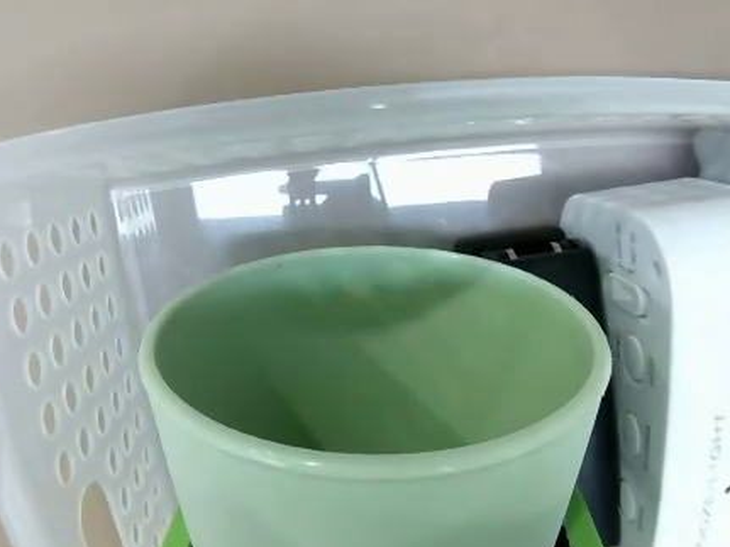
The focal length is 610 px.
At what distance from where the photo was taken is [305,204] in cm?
18.1

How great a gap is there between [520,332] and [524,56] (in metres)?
0.10

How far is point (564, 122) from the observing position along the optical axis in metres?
0.18

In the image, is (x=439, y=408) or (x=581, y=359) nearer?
(x=581, y=359)

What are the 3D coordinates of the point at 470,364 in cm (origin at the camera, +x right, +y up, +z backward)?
(2.5, -2.1, -14.1)

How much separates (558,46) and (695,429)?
120 mm

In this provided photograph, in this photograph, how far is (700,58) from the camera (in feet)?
0.61

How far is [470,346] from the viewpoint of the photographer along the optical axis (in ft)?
0.46

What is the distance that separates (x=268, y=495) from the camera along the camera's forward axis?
85mm

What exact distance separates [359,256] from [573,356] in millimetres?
53

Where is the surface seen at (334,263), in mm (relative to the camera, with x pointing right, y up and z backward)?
(-7, 2, -141)

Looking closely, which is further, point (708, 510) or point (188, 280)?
point (188, 280)

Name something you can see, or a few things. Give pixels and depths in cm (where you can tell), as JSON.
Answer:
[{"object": "basket", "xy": [38, 329]}, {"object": "black stapler", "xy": [527, 254]}, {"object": "white box", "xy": [715, 414], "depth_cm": 12.7}, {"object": "cup", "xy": [378, 446]}]

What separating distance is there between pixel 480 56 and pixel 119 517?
0.19m

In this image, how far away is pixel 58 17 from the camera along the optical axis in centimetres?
16.0

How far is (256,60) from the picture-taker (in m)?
0.17

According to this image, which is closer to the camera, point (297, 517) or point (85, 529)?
point (297, 517)

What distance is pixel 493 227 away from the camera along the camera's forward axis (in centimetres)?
18.8
